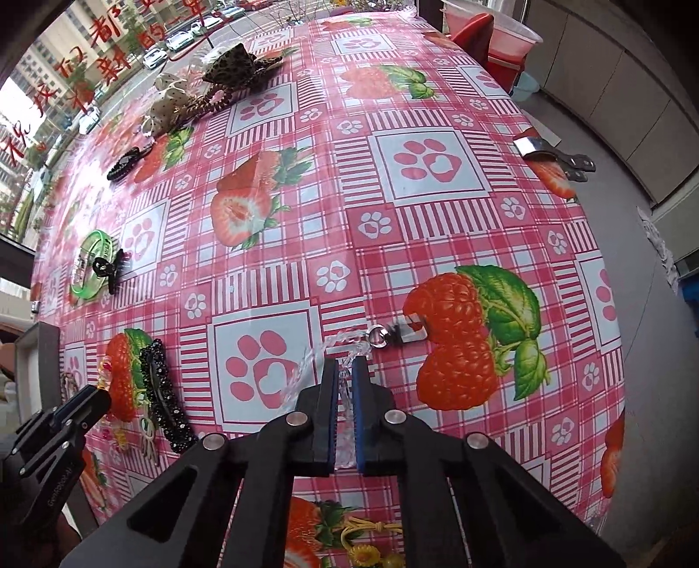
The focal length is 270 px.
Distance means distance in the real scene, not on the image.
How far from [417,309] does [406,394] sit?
0.046 m

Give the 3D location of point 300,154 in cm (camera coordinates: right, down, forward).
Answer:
(-3.2, -11.1, 18.4)

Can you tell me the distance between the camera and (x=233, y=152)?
0.653 feet

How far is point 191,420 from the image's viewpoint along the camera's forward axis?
5.78 inches

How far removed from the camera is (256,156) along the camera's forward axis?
0.625 ft

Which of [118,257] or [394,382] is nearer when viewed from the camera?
[394,382]

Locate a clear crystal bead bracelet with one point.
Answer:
(350, 339)

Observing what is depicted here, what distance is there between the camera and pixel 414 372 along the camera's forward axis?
0.136m

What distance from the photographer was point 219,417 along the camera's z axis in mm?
145

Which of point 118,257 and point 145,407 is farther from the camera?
point 118,257

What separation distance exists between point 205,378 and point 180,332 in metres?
0.039

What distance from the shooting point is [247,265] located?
0.164 m

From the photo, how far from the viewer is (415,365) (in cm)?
13.7

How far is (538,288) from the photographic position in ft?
0.442

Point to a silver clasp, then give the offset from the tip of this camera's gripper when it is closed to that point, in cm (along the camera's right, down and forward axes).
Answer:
(396, 334), offset (2.8, -1.7, 1.3)

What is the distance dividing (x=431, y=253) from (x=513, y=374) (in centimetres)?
8.6

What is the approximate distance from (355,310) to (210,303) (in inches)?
3.79

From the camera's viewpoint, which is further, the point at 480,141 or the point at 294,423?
the point at 480,141

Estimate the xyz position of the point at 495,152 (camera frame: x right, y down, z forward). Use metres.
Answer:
(0.120, -0.115, 0.164)
